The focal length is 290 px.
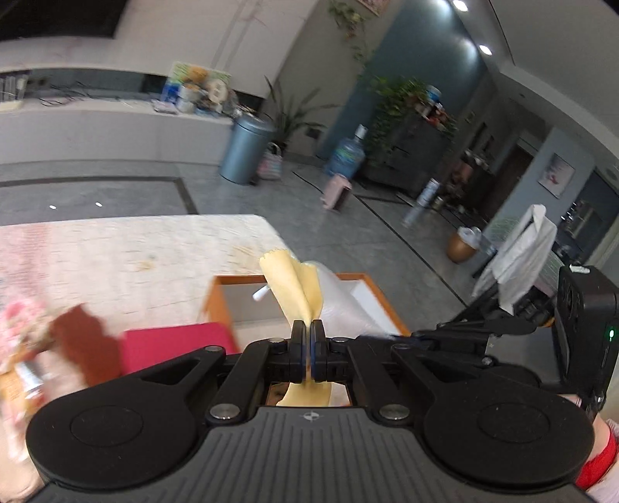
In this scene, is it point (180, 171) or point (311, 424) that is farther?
point (180, 171)

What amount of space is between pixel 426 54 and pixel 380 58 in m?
0.664

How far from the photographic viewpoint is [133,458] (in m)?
0.038

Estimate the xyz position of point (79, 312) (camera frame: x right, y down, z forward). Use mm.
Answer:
(-298, 70, 277)

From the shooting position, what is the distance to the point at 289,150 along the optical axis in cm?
233.5

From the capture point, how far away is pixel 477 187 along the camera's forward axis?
4497 mm

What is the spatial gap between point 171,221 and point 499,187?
546.8 cm

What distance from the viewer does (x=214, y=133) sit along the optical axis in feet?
5.188

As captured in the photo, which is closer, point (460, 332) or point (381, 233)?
point (460, 332)

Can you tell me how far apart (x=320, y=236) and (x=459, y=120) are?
3106 millimetres

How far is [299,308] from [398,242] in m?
2.135

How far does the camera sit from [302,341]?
0.116 m

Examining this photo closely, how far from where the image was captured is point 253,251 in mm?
607

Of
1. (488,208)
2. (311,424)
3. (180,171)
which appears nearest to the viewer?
(311,424)

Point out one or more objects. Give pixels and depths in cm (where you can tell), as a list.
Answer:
- white cloth (340, 306)
- yellow cloth (294, 286): 14.9 cm
- box (217, 294): 33.9 cm

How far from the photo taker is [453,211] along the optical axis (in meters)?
4.277

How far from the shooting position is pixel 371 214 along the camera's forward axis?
2.323 meters

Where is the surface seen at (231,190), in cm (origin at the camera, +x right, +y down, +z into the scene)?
(-46.7, -39.3, 161.9)
